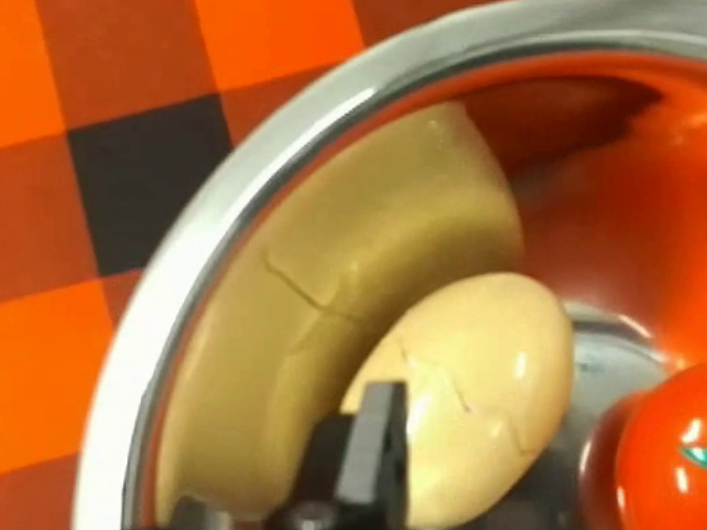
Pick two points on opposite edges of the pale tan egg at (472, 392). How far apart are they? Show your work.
Actual span ≈ 4.5 cm
Endpoints: (420, 300), (520, 477)
Span in pixels = √((520 − 420)² + (477 − 300)²) = 203 px
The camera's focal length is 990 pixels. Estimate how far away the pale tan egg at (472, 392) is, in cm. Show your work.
Distance = focal length × actual span / span in pixels = 990 × 4.5 / 203 = 21.9 cm
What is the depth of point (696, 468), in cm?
21.7
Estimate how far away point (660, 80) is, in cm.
20.4
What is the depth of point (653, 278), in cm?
25.3
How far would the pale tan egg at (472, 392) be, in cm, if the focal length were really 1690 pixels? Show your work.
Distance = focal length × actual span / span in pixels = 1690 × 4.5 / 203 = 37.5 cm
